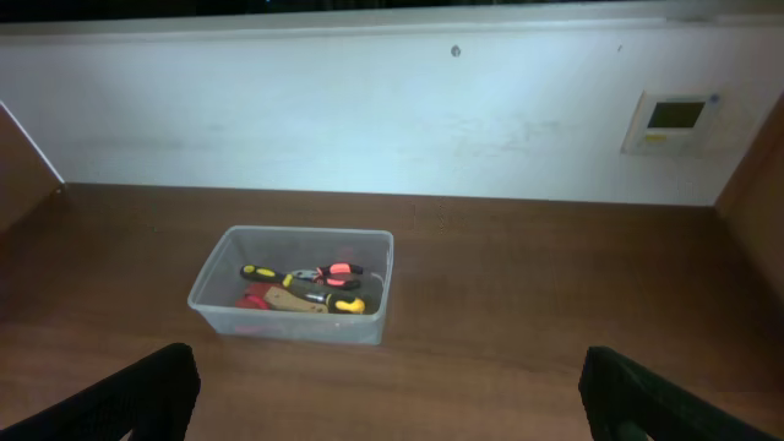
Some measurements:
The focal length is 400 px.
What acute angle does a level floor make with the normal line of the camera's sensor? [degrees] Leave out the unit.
42
